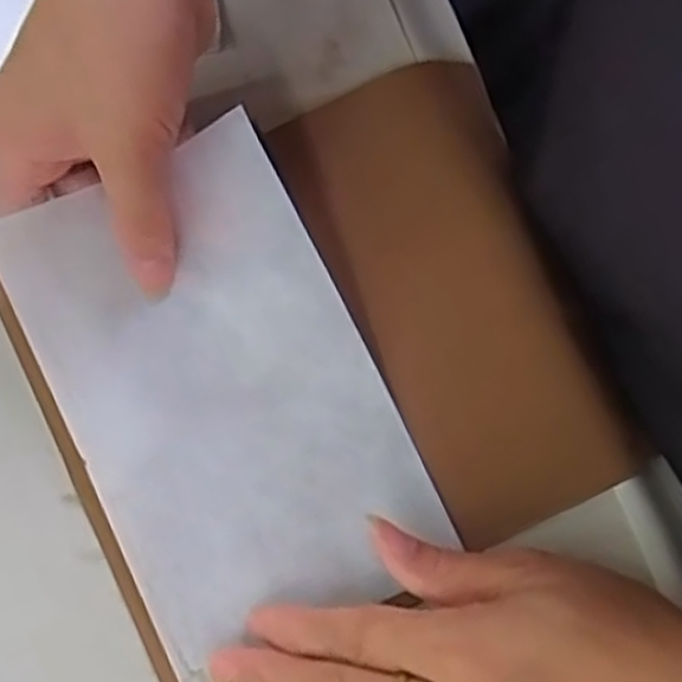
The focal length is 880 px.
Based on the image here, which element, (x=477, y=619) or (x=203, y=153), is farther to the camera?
(x=203, y=153)

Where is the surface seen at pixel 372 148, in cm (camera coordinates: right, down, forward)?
(1.2, -7.6, 34.9)

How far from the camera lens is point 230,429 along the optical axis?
12.79 inches

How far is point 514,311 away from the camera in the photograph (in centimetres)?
33.9

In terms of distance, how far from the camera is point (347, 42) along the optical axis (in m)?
0.358

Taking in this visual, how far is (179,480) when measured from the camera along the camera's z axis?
0.323m

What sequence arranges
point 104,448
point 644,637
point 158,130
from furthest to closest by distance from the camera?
point 104,448, point 158,130, point 644,637

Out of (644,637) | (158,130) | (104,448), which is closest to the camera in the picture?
(644,637)

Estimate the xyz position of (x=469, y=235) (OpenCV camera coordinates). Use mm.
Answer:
(50, -42, 344)

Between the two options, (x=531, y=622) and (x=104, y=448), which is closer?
(x=531, y=622)

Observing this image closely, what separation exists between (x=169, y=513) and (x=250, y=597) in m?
0.042

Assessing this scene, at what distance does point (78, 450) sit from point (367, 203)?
5.66 inches

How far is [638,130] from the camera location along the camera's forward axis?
0.875 feet

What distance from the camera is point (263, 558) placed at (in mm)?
319

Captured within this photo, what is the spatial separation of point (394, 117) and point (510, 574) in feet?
0.593

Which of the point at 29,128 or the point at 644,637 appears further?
the point at 29,128

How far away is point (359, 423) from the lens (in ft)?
1.049

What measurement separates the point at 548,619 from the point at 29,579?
0.185 metres

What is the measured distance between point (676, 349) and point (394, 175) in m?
0.128

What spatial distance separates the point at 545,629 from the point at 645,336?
0.349 feet

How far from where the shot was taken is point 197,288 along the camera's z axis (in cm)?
32.1

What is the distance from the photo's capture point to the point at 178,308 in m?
0.322

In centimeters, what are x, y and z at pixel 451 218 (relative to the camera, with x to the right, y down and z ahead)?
(4.4, -4.8, 34.7)
